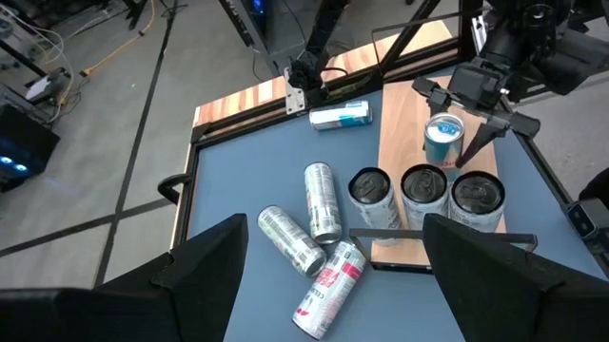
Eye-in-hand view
### Someone who gets it wrong says the tall silver-and-blue beverage can located at (444, 126) is on which side of the gripper in the camera view, left or right?
left

### Suppose the image is cut in two down the middle and only the left piece is saved. Is the silver can located at (423, 183) in the saved piece?
no

